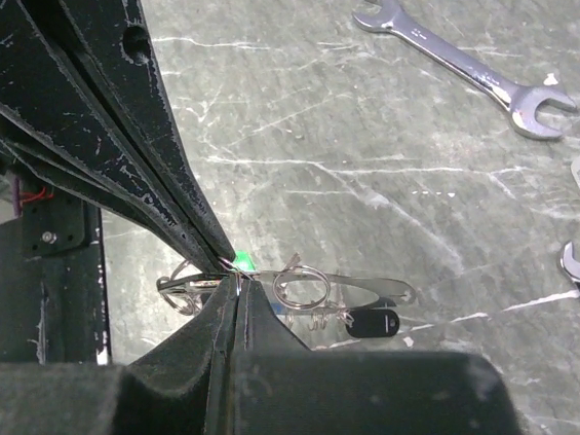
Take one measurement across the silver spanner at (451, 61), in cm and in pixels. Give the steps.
Real size ≈ 18.3 cm
Endpoints: (367, 13), (536, 109)
Apparent size = √((536 − 367)² + (109 − 13)²) = 194 px
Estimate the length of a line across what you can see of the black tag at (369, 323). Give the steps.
Real size ≈ 3.6 cm
Endpoints: (352, 323), (398, 323)
Apparent size = 398 − 352 = 46 px
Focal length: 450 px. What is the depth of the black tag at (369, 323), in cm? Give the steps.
Distance = focal length × real size ÷ apparent size = 450 × 3.6 ÷ 46 = 35.2 cm
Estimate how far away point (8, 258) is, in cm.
44.9
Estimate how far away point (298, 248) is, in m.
0.391
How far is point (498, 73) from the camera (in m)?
0.395
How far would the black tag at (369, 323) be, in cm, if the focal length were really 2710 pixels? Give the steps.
Distance = focal length × real size ÷ apparent size = 2710 × 3.6 ÷ 46 = 212.1 cm
